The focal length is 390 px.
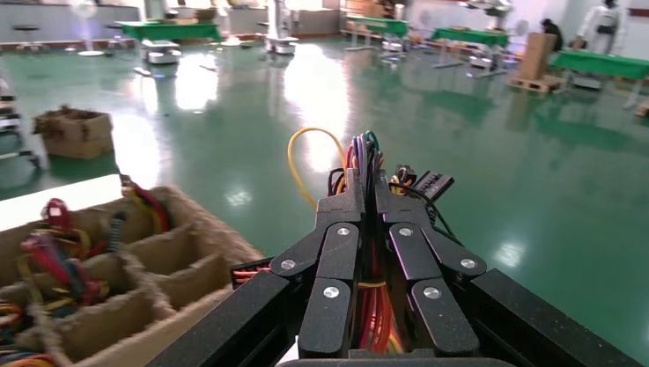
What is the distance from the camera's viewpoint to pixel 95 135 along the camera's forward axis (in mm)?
2821

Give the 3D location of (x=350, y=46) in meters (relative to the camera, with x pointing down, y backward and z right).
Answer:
(-3.313, -9.202, 0.621)

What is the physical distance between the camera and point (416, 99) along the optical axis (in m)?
5.366

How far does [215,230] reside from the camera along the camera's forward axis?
0.512m

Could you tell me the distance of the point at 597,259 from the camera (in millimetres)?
2256

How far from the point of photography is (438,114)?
4.785 m

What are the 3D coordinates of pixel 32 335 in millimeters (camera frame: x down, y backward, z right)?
(141, -367, -271)

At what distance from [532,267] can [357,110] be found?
3004 millimetres

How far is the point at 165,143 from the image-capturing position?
3.400 m

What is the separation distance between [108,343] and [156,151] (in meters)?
3.082

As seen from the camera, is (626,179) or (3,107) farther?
(626,179)

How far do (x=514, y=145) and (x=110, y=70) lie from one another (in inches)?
214.62

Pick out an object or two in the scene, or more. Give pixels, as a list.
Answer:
- wires [361, 152]

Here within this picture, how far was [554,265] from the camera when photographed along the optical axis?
7.133ft

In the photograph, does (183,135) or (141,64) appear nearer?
(183,135)

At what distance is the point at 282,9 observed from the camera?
759.6 centimetres

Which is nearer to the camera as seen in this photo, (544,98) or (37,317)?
(37,317)

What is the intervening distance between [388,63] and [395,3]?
1.866 meters
